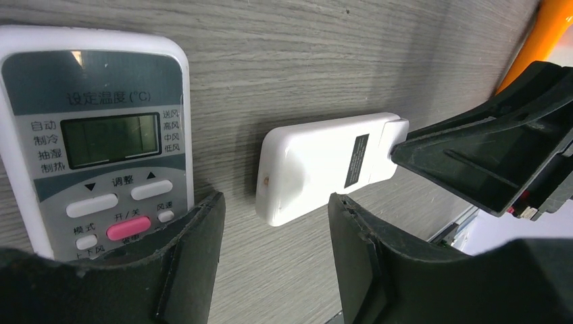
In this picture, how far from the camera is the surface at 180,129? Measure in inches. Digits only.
4.1
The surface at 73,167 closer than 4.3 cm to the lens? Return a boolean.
false
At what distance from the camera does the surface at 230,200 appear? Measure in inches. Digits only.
6.2
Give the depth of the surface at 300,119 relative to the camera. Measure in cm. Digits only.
17.0
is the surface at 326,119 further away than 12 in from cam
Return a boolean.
false
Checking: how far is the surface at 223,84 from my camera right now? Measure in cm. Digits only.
12.8
